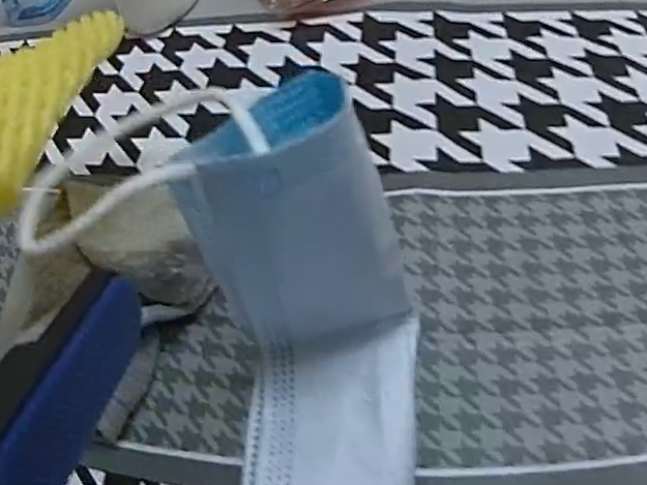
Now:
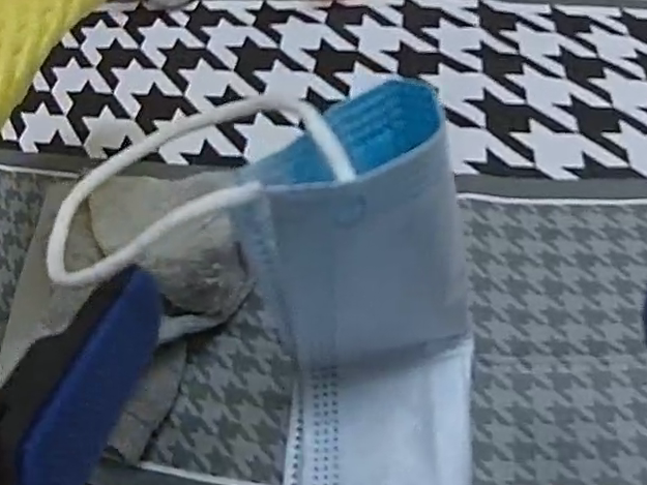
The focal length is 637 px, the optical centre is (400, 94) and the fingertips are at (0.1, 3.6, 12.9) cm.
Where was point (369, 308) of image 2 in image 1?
[309, 284]
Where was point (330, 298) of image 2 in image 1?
[270, 273]
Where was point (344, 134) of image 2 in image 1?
[265, 118]
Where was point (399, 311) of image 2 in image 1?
[339, 288]
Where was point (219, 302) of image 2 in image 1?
[186, 292]
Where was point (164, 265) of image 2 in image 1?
[133, 257]
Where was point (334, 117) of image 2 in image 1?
[259, 105]
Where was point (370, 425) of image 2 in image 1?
[322, 397]
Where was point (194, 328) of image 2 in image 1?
[164, 316]
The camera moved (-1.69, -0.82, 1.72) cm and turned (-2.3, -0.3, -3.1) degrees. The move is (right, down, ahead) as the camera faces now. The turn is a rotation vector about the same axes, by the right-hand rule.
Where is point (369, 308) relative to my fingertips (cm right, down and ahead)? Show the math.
Same point in image 1: (309, 284)
Lens distortion: small
Corrected for the turn = (309, 284) rotated by (2.3, 0.3, 3.1) degrees = (304, 251)
Shift in x = 304 − 369 = -65 px
Pixels from centre = 304 − 400 = -96 px
Depth = (focal length × move right − pixels from centre × move ahead) / shift = (637 × (-1.69) − (-96) × 1.72) / (-65) = (-1076.53 − (-165.12)) / (-65) = -911.41 / (-65) = 14.0 cm
Right of the camera ≈ -0.7 cm
Down from the camera ≈ 5.0 cm
From the fingertips = (right, down, depth) − fingertips = (-0.7, 5.0, 14.0) − (0.1, 3.6, 12.9) = (-0.8, 1.4, 1.1) cm
Between the fingers? maybe
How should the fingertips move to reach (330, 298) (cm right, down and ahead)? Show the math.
Same point in image 1: (270, 273)
Lens distortion: small
Corrected for the turn = (270, 273) rotated by (2.3, 0.3, 3.1) degrees = (266, 238)
Shift in x = 266 − 330 = -64 px
Pixels from centre = 266 − 400 = -134 px
Depth = (focal length × move right − pixels from centre × move ahead) / shift = (637 × (-1.69) − (-134) × 1.72) / (-64) = (-1076.53 − (-230.48)) / (-64) = -846.05 / (-64) = 13.2 cm
Right of the camera = (x − centre x) × depth / focal length = (330 − 400) × 13.2 / 637 = -1.5 cm
Down from the camera = (y − centre y) × depth / focal length = (298 − 94) × 13.2 / 637 = 4.2 cm
From the fingertips = (right, down, depth) − fingertips = (-1.5, 4.2, 13.2) − (0.1, 3.6, 12.9) = (-1.6, 0.6, 0.3) cm
Between the fingers? yes
